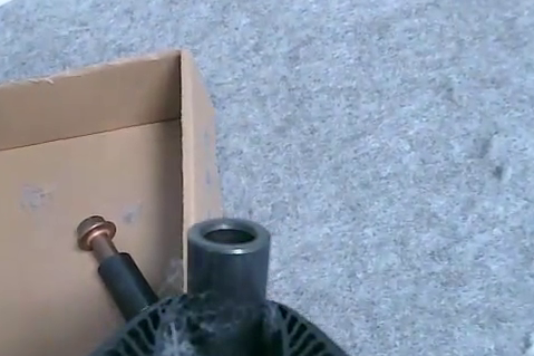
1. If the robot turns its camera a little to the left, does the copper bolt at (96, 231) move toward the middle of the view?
yes
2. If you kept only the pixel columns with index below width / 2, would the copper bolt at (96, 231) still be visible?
yes
